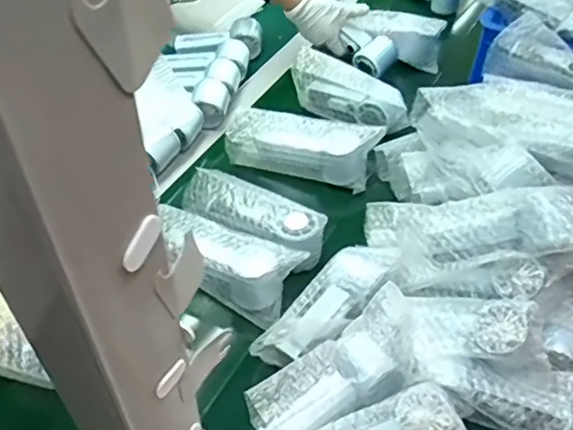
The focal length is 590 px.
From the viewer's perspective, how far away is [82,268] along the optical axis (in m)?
0.151

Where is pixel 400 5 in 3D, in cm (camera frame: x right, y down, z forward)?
(23.8, -43.9, 124.9)

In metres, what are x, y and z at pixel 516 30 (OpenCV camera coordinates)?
(0.320, -0.257, 0.833)

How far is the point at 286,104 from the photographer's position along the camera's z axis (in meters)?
0.971

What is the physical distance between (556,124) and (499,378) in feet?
1.000

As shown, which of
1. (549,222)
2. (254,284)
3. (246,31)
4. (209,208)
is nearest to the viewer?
(549,222)

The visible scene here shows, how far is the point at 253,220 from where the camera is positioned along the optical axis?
2.414 feet

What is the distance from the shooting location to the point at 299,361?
0.606m

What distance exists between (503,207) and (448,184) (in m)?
0.142

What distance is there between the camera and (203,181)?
0.784 meters

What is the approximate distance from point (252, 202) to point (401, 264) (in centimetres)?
19.9

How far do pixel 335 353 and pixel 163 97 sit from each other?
478 mm

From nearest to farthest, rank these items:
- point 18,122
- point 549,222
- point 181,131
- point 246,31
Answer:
point 18,122 < point 549,222 < point 181,131 < point 246,31

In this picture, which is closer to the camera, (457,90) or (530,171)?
(530,171)

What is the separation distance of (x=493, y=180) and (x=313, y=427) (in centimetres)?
33.9

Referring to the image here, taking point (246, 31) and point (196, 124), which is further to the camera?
point (246, 31)

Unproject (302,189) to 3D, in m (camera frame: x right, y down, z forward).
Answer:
(0.024, -0.039, 0.900)

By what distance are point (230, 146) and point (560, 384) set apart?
1.666 ft

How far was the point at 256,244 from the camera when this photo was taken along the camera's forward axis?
2.298 feet

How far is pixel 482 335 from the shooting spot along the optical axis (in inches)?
23.36

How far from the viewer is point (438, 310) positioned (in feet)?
2.062

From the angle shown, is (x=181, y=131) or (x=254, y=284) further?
(x=181, y=131)

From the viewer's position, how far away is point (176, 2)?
1085 mm
